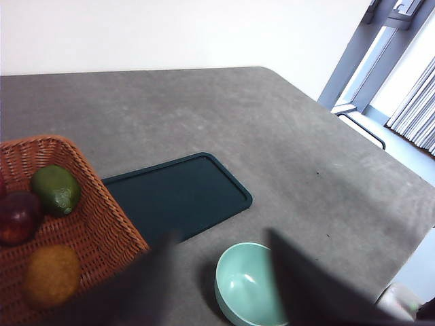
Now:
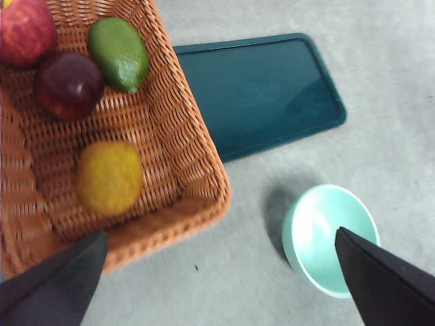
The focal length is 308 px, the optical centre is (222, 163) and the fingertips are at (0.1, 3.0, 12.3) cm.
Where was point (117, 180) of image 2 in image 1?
[57, 271]
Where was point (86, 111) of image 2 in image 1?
[30, 231]
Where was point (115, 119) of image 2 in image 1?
[56, 238]
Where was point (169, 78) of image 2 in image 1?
[96, 195]
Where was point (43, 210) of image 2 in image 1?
out of view
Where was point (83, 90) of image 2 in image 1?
[27, 214]
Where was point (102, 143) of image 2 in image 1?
[44, 248]
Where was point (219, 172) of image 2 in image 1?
[144, 249]
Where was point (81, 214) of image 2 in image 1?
[34, 315]
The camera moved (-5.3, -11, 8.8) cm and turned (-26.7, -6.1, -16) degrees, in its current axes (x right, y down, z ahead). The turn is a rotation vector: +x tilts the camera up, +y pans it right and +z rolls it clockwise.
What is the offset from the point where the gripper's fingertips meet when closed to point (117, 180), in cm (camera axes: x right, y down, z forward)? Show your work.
Same point in image 1: (57, 271)
Lens distortion: small
Without the rotation = (57, 271) rotated by (26.7, 6.1, 16) degrees = (97, 82)
Disparity in y = 82 − 180 = -98 px
Pixels from centre = 82 − 163 = -81 px
Depth = (focal length × move down − pixels from centre × move ahead) / disparity = (308 × (-11) − (-81) × 8.8) / (-98) = (-3388 − (-712.8)) / (-98) = -2675.2 / (-98) = 27.3 cm
Right of the camera = (x − centre x) × depth / focal length = (117 − 222) × 27.3 / 308 = -9.3 cm
Down from the camera = (y − centre y) × depth / focal length = (180 − 163) × 27.3 / 308 = 1.5 cm
From the fingertips = (right, down, depth) − fingertips = (-9.3, 1.5, 27.3) − (0.1, 3.0, 12.3) = (-9.4, -1.5, 15.0) cm
Is that point where the fingertips would close? no
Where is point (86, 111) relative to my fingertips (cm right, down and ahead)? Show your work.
Same point in image 1: (30, 231)
Lens distortion: small
Without the rotation = (30, 231) rotated by (26.7, 6.1, 16) degrees = (75, 35)
Disparity in y = 35 − 111 = -76 px
Pixels from centre = 35 − 163 = -128 px
Depth = (focal length × move down − pixels from centre × move ahead) / disparity = (308 × (-11) − (-128) × 8.8) / (-76) = (-3388 − (-1126.4)) / (-76) = -2261.6 / (-76) = 29.8 cm
Right of the camera = (x − centre x) × depth / focal length = (86 − 222) × 29.8 / 308 = -13.2 cm
Down from the camera = (y − centre y) × depth / focal length = (111 − 163) × 29.8 / 308 = -5.0 cm
From the fingertips = (right, down, depth) − fingertips = (-13.2, -5.0, 29.8) − (0.1, 3.0, 12.3) = (-13.3, -8.0, 17.5) cm
Is that point where the fingertips would close? no
